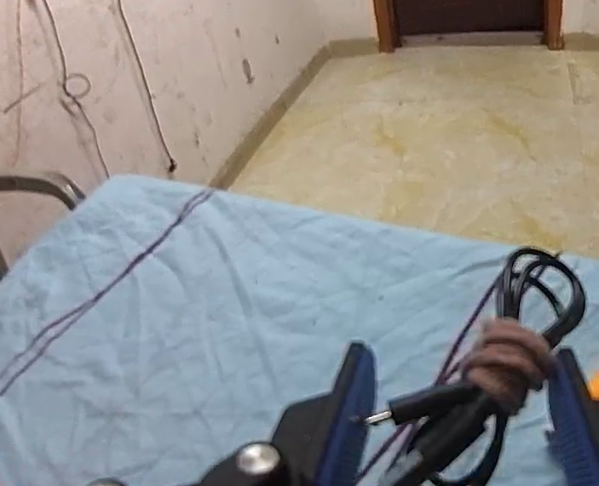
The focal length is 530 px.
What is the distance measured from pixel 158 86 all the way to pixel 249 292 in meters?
1.349

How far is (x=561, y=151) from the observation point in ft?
4.977

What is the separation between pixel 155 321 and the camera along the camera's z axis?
27.2 centimetres

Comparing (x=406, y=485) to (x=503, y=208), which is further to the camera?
(x=503, y=208)

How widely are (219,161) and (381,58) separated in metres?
1.096

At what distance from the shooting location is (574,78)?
188.1cm

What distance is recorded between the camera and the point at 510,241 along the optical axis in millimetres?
1282

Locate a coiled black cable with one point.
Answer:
[477,401]

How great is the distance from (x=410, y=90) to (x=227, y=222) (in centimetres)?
194.5

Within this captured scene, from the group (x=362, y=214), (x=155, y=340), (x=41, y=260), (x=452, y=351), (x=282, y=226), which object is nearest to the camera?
(x=452, y=351)

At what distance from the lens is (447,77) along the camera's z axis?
211.3cm

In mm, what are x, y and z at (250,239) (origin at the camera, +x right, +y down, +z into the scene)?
(-28, -2, 300)

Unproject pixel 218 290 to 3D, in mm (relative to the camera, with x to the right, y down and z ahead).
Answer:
(-43, 25, 275)

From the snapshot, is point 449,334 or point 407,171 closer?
point 449,334

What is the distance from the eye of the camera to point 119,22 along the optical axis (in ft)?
4.198

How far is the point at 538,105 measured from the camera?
177.2cm

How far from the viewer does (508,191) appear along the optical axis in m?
1.442

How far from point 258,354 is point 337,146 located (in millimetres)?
1698
